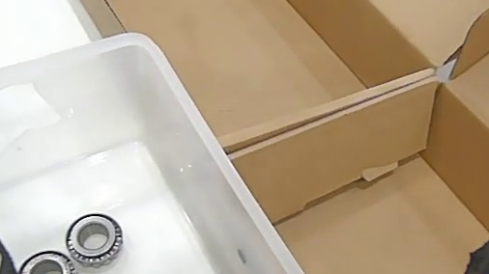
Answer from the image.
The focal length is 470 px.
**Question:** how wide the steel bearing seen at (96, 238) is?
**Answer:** 37 mm

